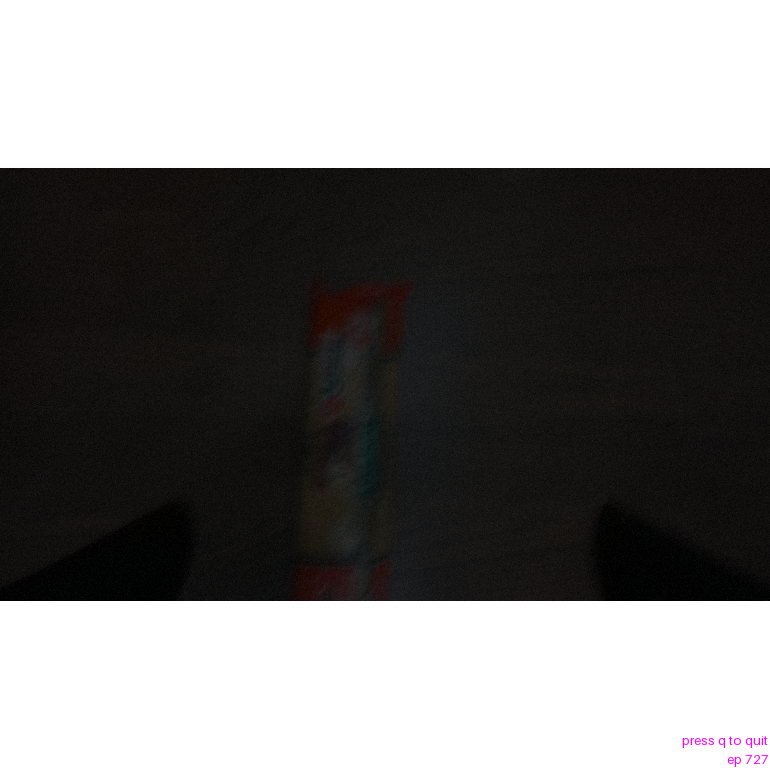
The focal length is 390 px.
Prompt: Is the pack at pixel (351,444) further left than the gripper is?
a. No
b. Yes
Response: b.

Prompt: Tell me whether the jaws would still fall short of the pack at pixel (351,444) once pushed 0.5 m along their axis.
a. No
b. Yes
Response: a.

